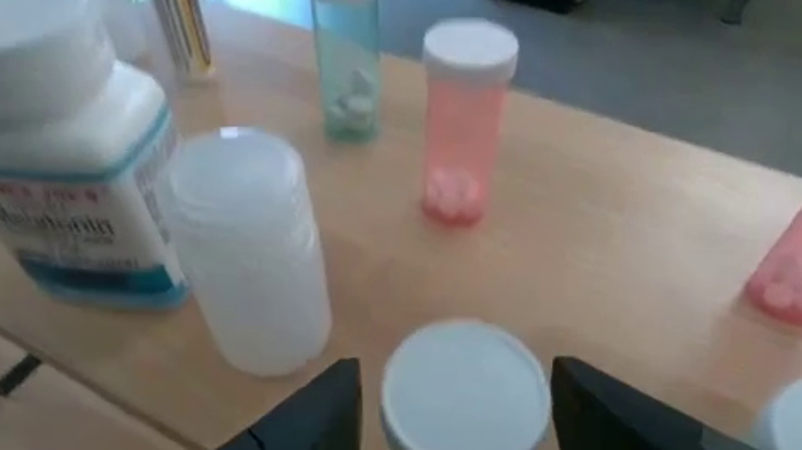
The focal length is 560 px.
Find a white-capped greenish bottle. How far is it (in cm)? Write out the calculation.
Pixel: (465, 438)
Edge pixels: (387, 443), (541, 443)
Apparent size = 541 − 387 = 154 px
Physical size ≈ 2.3 cm
Distance = focal length × physical size ÷ apparent size = 560 × 2.3 ÷ 154 = 8.4 cm
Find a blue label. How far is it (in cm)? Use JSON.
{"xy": [35, 165], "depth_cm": 12.4}
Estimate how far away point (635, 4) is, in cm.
252.6
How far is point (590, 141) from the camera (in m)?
0.232
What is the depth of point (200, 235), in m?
0.113
